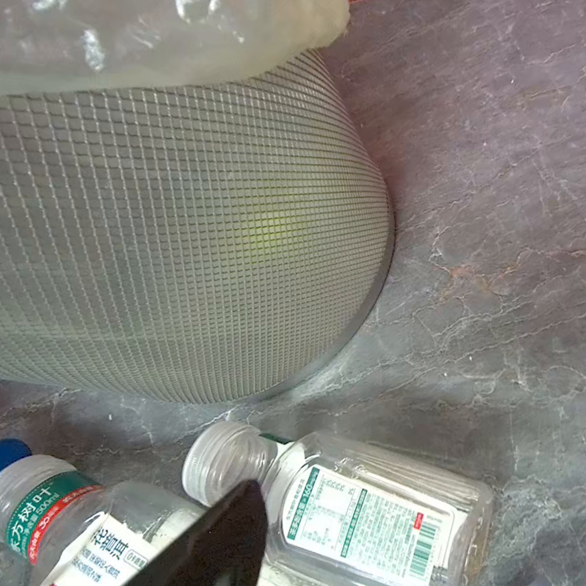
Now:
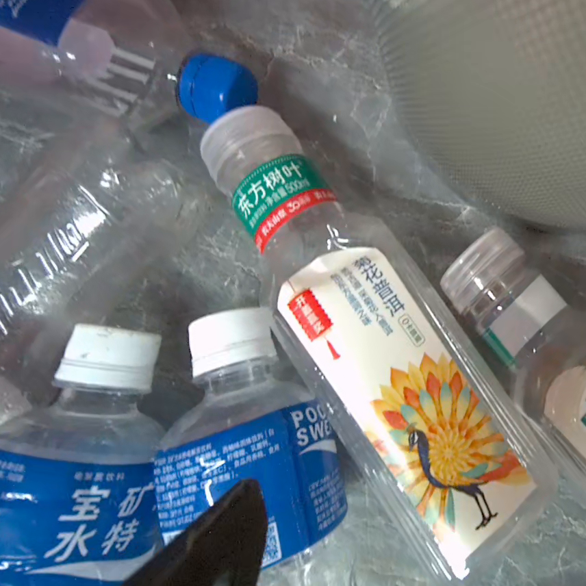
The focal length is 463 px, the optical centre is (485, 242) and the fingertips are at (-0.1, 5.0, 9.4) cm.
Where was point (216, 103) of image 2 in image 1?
out of view
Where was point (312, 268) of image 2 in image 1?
[60, 564]
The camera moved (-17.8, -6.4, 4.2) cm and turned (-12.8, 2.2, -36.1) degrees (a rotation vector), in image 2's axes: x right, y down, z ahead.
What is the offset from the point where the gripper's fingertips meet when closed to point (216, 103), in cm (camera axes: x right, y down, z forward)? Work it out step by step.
Match in image 1: out of view, so can't triangulate
Estimated depth ≈ 21.2 cm
Right of the camera ≈ -12.3 cm
Down from the camera ≈ -6.0 cm
From the fingertips = (right, down, depth) - fingertips = (-12.3, -6.0, 21.2) - (-0.1, 5.0, 9.4) = (-12.2, -11.0, 11.8) cm
Would the fingertips close on that exact spot? no
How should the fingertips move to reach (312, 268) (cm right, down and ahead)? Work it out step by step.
Match in image 1: (60, 564)
Lens distortion: small
Corrected for the turn = (60, 564) rotated by (12.8, -2.2, 36.1) degrees = (-25, 148)
Shift in x = -25 - 312 = -337 px
Pixels from centre = -25 - 485 = -510 px
Depth = (focal length * move right - pixels from centre * move ahead) / shift = (463 * (-17.8) - (-510) * 4.2) / (-337) = (-8241.4 - (-2142)) / (-337) = -6099.4 / (-337) = 18.1 cm
Right of the camera = (x - centre x) * depth / focal length = (312 - 485) * 18.1 / 463 = -6.8 cm
Down from the camera = (y - centre y) * depth / focal length = (268 - 242) * 18.1 / 463 = 1.0 cm
From the fingertips = (right, down, depth) - fingertips = (-6.8, 1.0, 18.1) - (-0.1, 5.0, 9.4) = (-6.7, -4.0, 8.7) cm
Would the fingertips close on that exact spot? no
